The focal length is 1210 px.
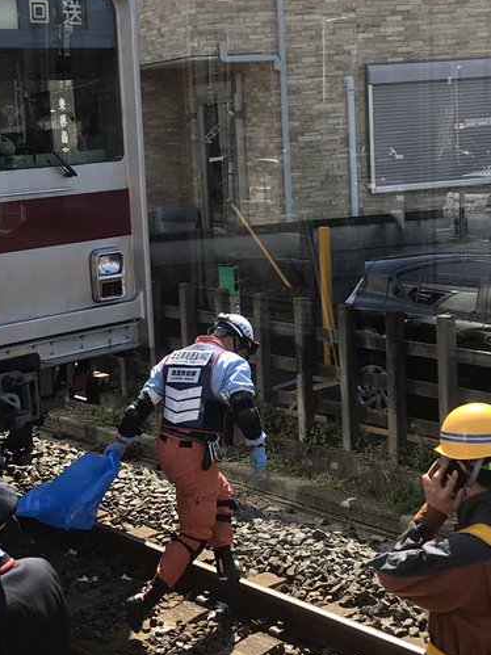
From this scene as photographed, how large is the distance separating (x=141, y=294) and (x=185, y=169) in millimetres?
4668

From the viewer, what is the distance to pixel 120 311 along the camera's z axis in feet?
23.4

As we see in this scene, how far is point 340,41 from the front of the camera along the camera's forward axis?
463 inches

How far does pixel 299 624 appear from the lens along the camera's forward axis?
18.6 ft

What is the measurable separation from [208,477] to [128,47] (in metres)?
2.73

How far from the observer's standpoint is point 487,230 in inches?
391

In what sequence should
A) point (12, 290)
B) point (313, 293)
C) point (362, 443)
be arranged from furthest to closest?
1. point (313, 293)
2. point (362, 443)
3. point (12, 290)

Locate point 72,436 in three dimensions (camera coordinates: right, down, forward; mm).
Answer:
(-1324, 833, 9264)

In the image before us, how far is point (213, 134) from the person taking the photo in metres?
11.6

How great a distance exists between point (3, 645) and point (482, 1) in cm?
1032

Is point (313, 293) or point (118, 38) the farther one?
point (313, 293)

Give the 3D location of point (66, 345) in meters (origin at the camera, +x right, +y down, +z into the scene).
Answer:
(-1.02, 0.10, 6.84)

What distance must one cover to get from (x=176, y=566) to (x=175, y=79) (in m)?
6.71

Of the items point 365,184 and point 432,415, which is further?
point 365,184

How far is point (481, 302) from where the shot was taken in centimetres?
774

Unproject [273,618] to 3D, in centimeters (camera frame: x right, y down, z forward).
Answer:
(13, 139, 582)

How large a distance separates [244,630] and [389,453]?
7.30ft

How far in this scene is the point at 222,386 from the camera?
583 cm

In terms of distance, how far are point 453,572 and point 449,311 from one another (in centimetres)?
481

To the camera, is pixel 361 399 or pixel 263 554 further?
pixel 361 399

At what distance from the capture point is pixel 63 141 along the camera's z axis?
6746 millimetres

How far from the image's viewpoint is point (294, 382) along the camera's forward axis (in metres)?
8.66

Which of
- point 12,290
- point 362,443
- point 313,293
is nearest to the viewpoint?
point 12,290
